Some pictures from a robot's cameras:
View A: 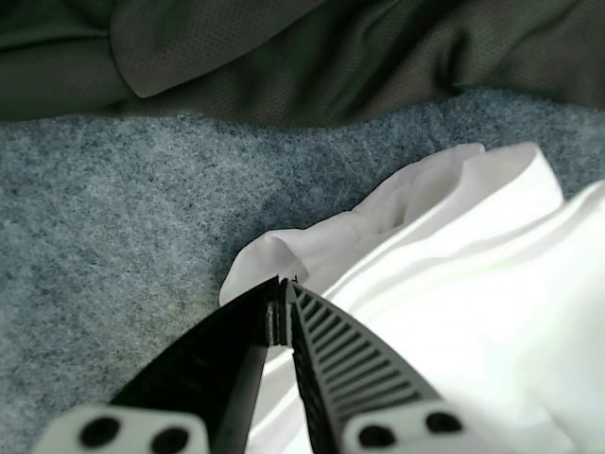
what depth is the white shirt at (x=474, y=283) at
15.1 cm
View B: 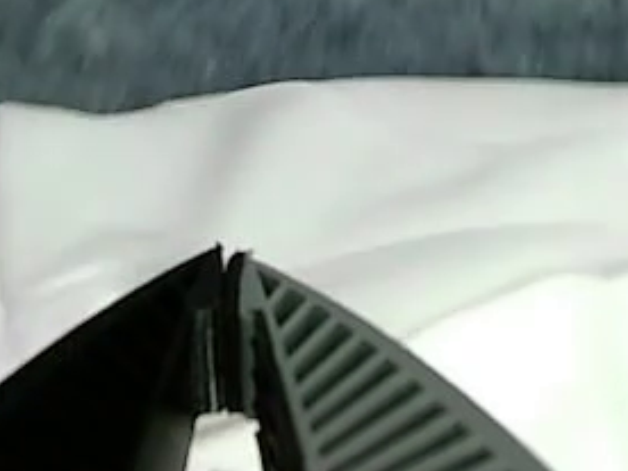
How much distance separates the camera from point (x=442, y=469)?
9.1 cm
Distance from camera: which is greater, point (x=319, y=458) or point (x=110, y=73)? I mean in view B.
Point (x=110, y=73)
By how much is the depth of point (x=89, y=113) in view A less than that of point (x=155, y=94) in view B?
3.4 cm
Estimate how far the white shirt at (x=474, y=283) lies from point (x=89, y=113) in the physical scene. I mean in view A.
13.8 cm
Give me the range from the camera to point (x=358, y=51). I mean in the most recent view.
16.0 cm
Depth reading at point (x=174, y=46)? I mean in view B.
16.0 cm
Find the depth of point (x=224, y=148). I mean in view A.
14.4 cm
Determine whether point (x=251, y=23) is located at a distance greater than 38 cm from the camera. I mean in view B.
No
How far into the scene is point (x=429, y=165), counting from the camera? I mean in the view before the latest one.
14.6 cm
